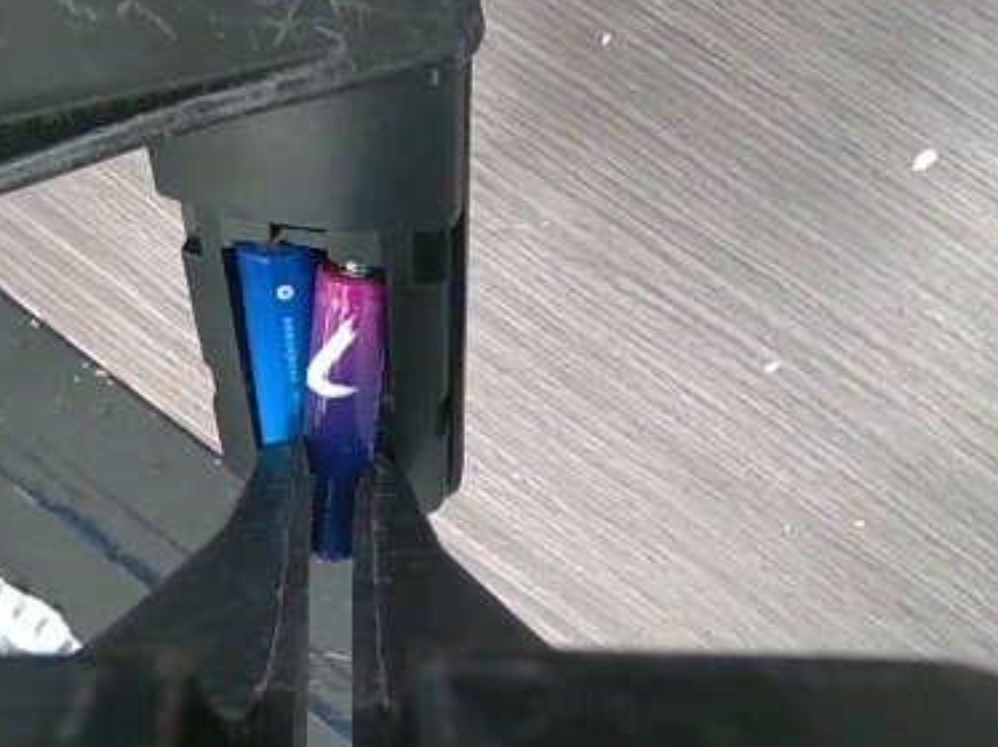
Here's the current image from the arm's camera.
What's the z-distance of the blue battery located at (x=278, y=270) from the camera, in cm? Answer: 12.8 centimeters
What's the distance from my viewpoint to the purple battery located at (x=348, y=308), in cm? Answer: 12.9 centimeters
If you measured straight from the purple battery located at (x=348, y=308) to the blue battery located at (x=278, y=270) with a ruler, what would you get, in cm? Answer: 1.0 centimeters
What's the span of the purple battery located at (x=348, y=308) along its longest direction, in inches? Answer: 1.4 inches
